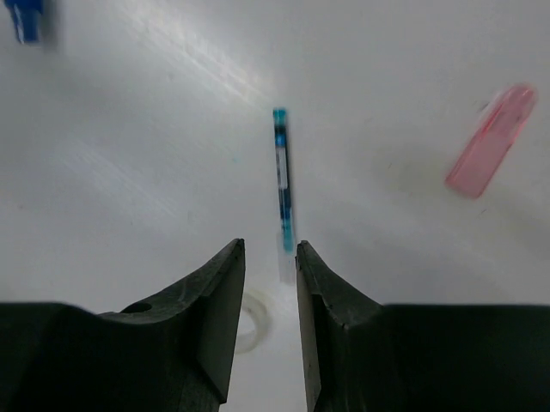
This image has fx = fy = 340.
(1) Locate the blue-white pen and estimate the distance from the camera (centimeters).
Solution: column 283, row 178, 26.4 cm
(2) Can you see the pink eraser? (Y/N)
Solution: Y
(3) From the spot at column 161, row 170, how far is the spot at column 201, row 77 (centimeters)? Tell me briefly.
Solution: ~8.0 cm
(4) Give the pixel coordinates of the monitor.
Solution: I can't tell, because I don't see any monitor.
